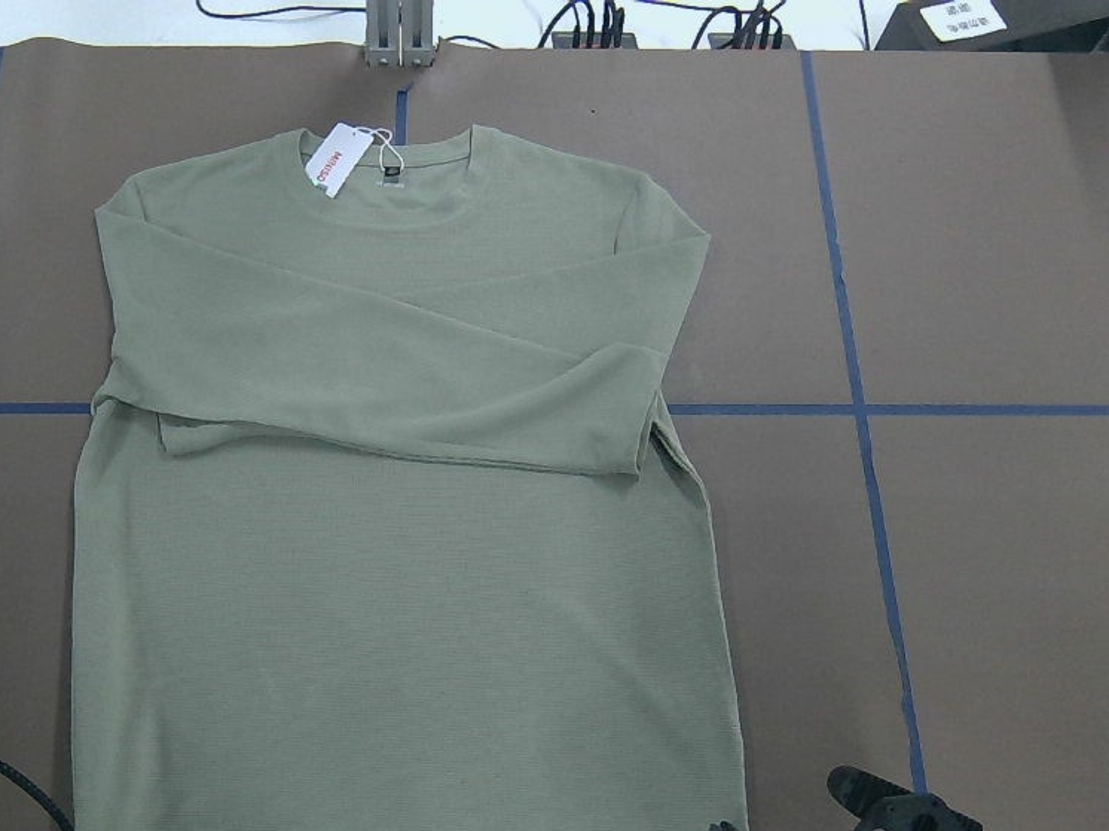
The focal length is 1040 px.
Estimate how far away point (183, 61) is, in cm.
103.2
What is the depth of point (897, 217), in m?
0.98
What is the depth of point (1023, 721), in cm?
81.2
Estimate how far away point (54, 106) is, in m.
1.00
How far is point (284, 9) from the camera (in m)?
1.20
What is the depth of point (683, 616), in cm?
83.1
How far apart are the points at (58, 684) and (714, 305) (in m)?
0.65
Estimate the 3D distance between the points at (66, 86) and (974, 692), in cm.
98.7
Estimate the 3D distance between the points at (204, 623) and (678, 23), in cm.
89.1
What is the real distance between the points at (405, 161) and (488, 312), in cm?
18.3
